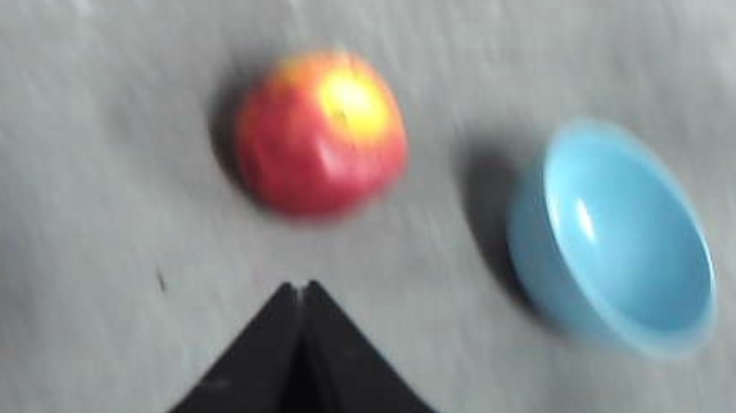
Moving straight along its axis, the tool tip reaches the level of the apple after 19 cm.
